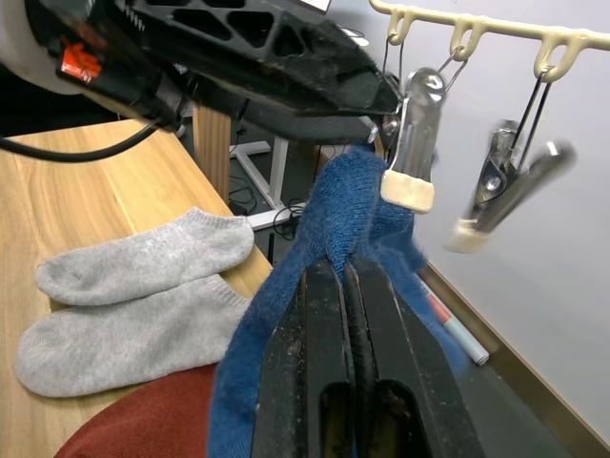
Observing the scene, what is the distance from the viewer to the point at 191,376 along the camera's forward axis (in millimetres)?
295

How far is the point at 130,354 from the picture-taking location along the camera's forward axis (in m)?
0.304

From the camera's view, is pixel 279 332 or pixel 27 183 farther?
pixel 27 183

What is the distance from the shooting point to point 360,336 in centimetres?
6.9

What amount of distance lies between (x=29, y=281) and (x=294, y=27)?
0.372 m

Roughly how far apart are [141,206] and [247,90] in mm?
375

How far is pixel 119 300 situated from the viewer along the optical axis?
0.333 m

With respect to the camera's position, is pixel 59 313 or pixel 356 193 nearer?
pixel 356 193

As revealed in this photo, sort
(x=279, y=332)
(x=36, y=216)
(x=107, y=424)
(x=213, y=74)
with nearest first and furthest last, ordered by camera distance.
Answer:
(x=279, y=332)
(x=213, y=74)
(x=107, y=424)
(x=36, y=216)

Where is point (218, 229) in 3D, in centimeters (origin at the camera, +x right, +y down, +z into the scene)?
(-9.5, 0.3, 41.1)

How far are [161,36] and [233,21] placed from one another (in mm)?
20

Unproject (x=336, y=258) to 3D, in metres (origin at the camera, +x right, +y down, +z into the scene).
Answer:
(0.008, 0.008, 0.094)

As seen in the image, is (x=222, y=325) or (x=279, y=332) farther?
(x=222, y=325)

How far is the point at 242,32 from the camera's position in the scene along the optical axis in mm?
95

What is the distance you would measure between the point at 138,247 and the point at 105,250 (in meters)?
0.031

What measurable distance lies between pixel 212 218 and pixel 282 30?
1.110 feet

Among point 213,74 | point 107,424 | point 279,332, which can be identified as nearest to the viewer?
point 279,332

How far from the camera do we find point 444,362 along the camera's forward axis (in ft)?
0.208

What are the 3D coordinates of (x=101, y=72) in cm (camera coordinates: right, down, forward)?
(-6.1, -4.6, 11.1)

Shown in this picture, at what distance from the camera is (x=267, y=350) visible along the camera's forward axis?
0.067 m

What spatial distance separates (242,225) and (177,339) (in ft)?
0.466

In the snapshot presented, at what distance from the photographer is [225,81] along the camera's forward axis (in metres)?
0.104

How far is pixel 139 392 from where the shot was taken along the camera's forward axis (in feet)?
0.918
